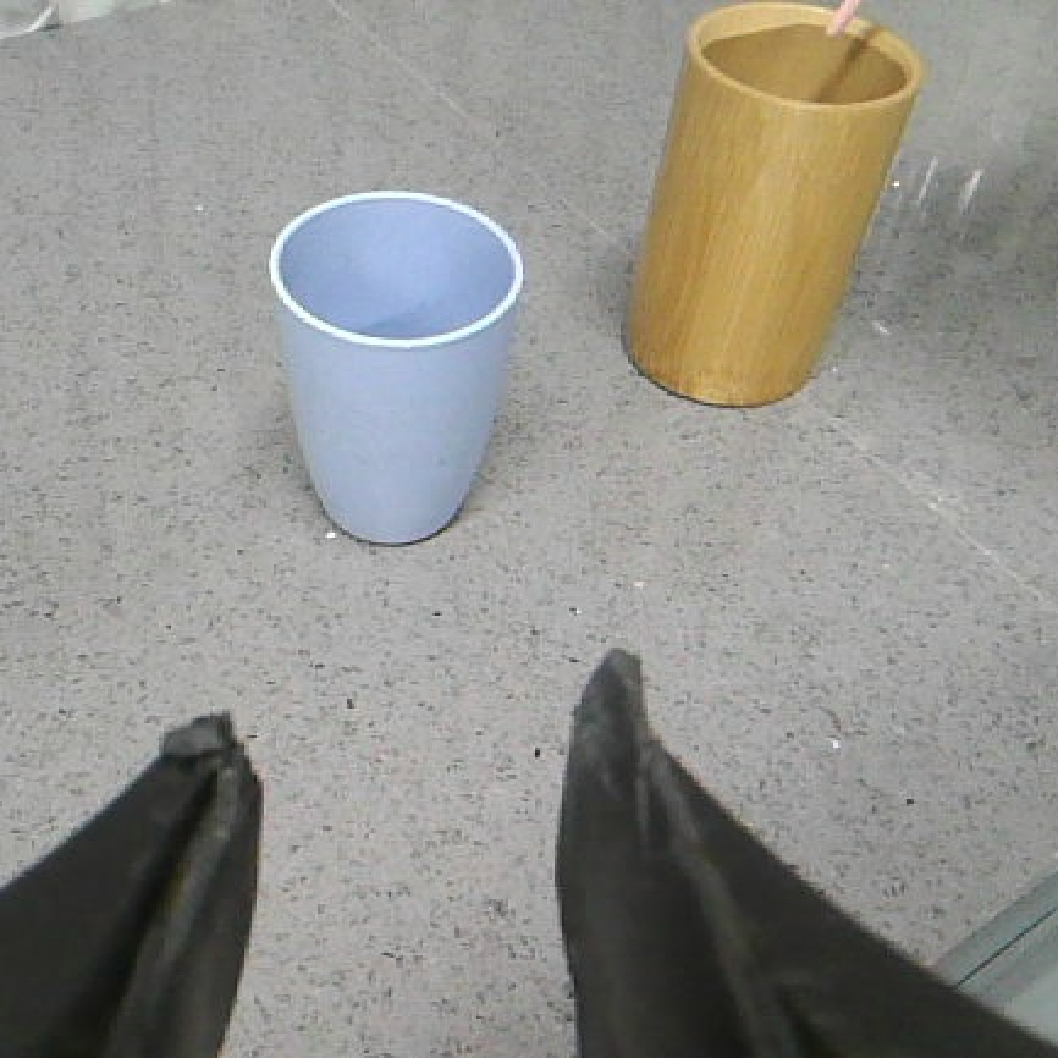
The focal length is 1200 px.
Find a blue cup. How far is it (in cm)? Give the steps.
Location: (399, 282)
Edge pixels: (383, 192), (439, 532)
Apparent size = √((439 - 383)² + (532 - 192)²) = 345 px
Real size ≈ 11.9 cm
Depth = focal length · real size / apparent size = 1200 · 11.9 / 345 = 41.4 cm
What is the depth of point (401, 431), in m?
0.376
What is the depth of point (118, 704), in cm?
38.5
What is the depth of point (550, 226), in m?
0.575
